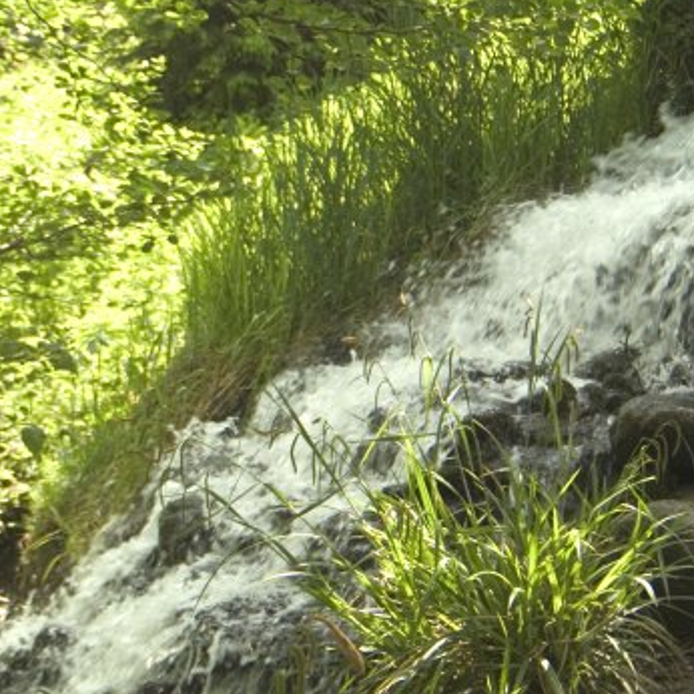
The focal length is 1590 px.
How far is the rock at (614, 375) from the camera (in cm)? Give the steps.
Edge pixels: (611, 348), (611, 413)
Actual size ≈ 28.5 cm
Size in pixels = 413 − 348 = 65 px
Distance = focal length × actual size ÷ size in pixels = 1590 × 28.5 ÷ 65 = 697.2 cm
